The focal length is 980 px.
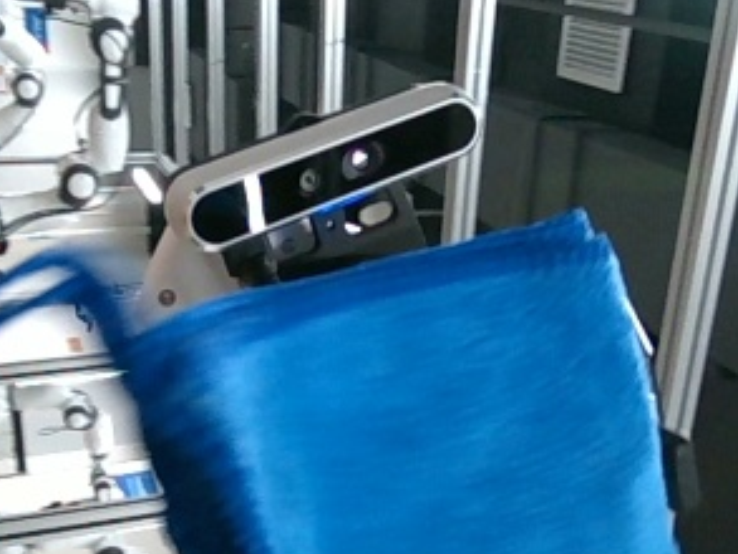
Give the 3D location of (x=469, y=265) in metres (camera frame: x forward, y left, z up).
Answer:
(0.195, -0.020, 0.002)

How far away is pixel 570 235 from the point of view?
204 mm

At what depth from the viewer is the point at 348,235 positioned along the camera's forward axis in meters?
0.366

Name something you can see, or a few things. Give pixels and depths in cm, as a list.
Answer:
- cloth (429, 474): 18.2 cm

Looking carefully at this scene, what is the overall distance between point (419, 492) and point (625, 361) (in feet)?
0.174

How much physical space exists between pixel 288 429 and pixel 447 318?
0.040 m

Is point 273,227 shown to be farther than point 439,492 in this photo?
Yes

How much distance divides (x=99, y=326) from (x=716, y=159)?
3.260 ft

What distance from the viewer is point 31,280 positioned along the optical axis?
20.4cm

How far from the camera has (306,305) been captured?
7.02 inches

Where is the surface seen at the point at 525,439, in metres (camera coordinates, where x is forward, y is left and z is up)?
(0.190, -0.031, -0.032)

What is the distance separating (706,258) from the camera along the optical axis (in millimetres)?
1104

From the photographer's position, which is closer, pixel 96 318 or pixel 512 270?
pixel 96 318

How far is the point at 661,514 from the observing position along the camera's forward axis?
0.655ft

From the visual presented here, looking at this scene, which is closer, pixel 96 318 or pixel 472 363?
pixel 96 318

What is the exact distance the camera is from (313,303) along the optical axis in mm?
179

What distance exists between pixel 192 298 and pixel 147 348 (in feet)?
0.583

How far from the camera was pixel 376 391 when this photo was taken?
0.181 m
